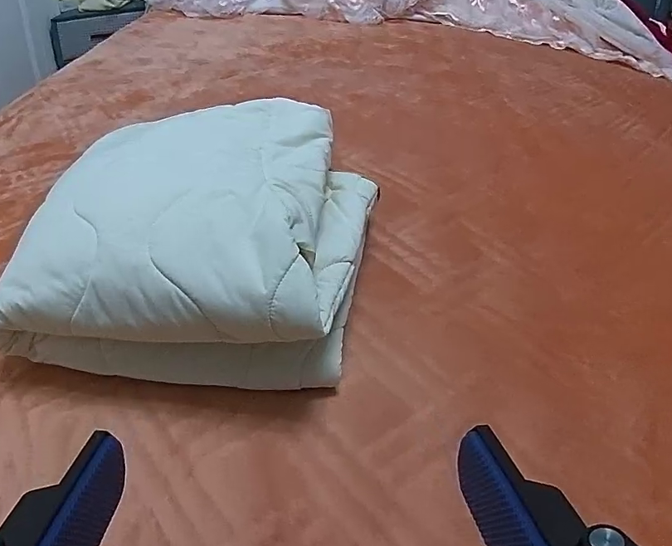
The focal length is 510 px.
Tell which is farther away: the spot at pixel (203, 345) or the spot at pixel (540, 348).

spot at pixel (540, 348)

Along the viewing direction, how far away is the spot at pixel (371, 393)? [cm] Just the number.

35.1

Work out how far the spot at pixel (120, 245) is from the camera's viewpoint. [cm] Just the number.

31.2

